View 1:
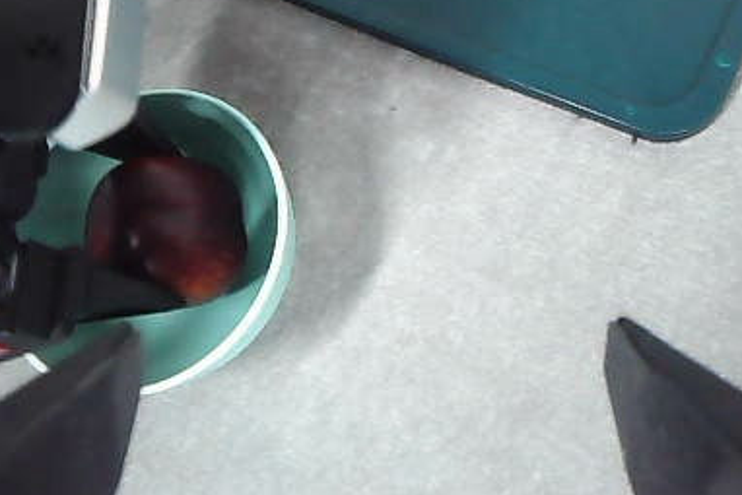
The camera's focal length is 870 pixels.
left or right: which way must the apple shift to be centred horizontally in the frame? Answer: right
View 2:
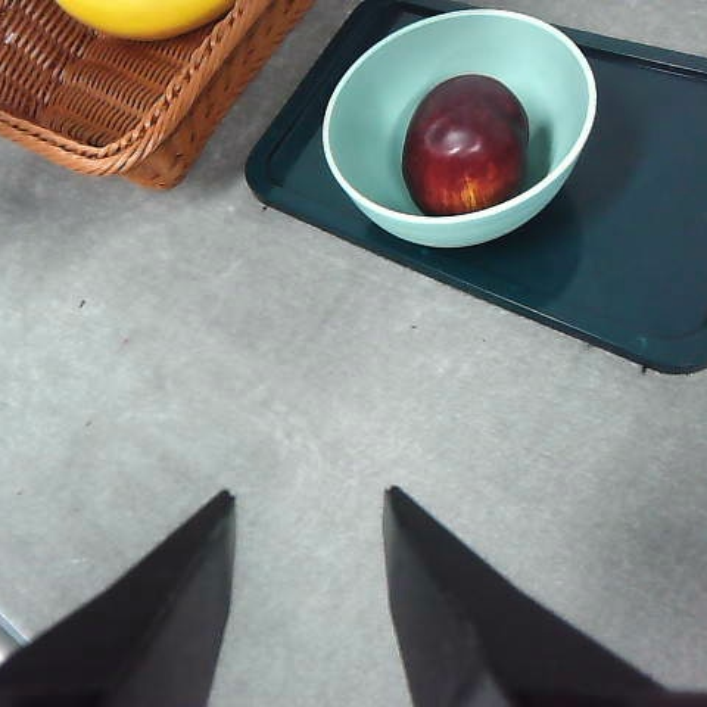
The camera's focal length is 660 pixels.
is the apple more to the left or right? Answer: right
